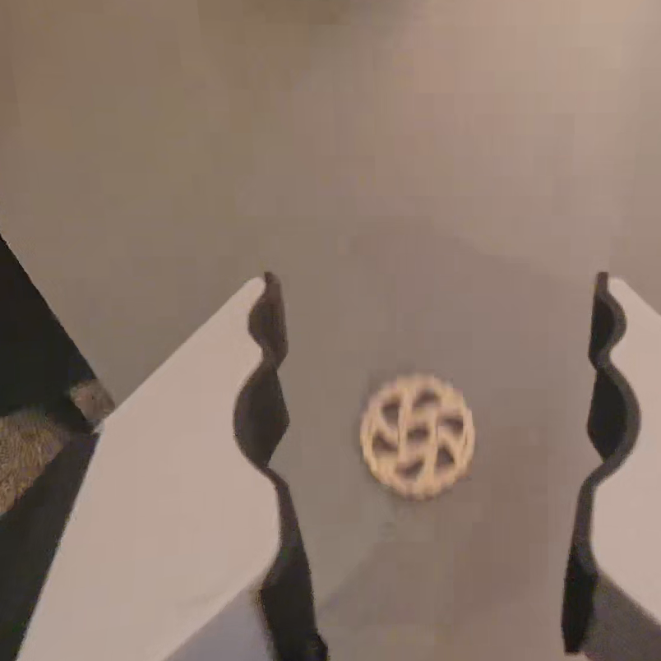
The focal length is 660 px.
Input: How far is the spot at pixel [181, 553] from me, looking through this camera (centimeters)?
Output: 7.6 cm
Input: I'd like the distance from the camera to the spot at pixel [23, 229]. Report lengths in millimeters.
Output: 211 mm
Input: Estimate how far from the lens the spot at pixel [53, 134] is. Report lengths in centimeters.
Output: 21.1 cm
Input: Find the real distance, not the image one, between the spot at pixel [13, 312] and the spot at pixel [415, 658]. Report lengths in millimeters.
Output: 213 mm
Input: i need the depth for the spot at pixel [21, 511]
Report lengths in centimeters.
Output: 8.4 cm
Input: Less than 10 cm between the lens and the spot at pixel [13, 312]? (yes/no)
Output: No
